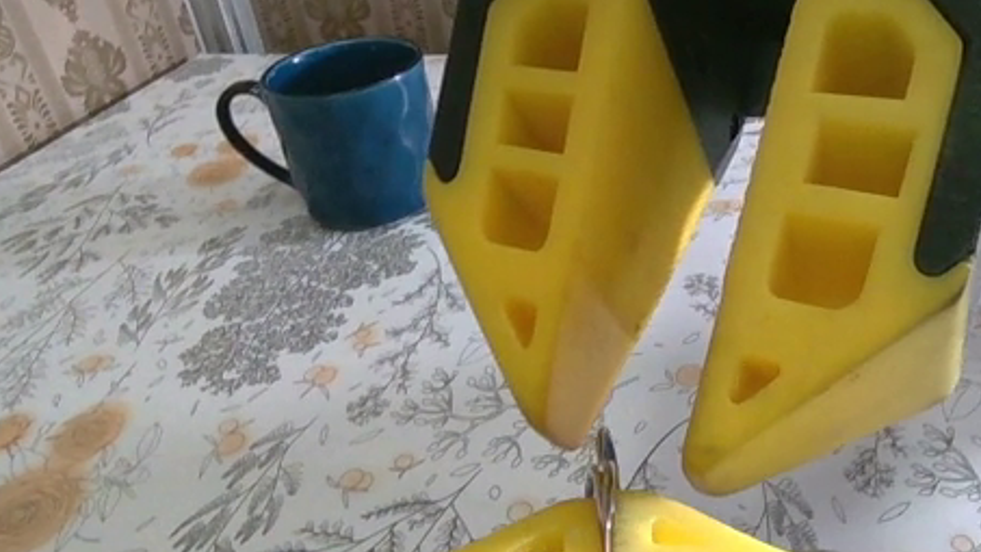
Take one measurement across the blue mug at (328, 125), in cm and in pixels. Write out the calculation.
Physical size ≈ 11.1 cm
Endpoints: (311, 49), (351, 229)
Size in pixels = √((351 - 311)² + (229 - 49)²) = 184 px
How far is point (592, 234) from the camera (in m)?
0.111
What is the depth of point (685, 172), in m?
0.140
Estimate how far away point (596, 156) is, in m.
0.109
